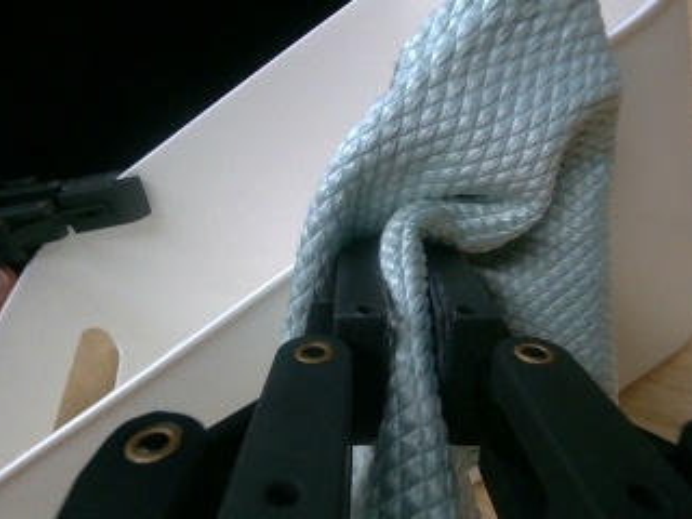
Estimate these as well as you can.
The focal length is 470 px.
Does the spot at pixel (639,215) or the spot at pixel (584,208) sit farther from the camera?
the spot at pixel (639,215)
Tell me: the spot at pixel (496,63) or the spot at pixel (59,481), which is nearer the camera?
the spot at pixel (496,63)
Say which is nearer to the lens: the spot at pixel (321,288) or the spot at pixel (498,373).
the spot at pixel (498,373)
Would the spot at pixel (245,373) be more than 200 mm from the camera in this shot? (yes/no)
no
